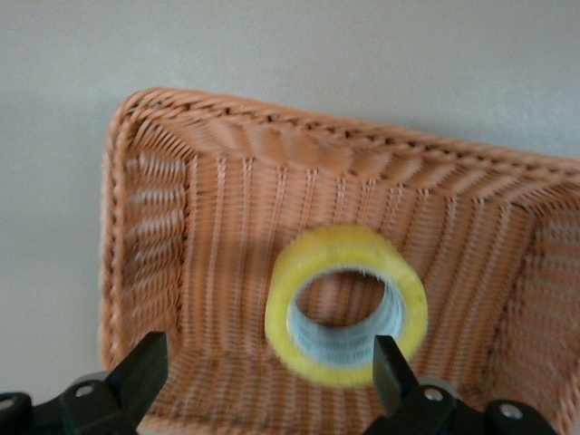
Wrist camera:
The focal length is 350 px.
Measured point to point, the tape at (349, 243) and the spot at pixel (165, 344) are 13.2 centimetres apart.
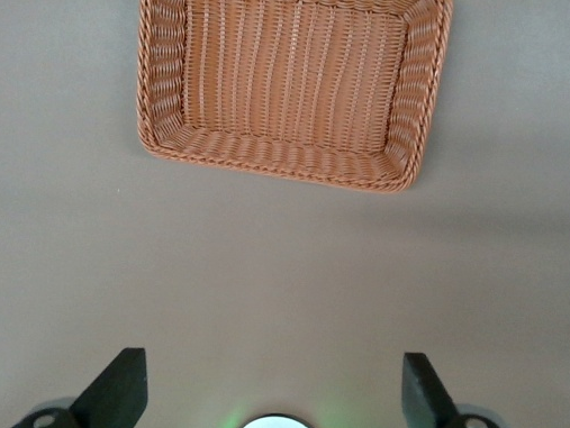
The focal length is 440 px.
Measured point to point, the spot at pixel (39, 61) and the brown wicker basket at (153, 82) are 17.3 centimetres apart.
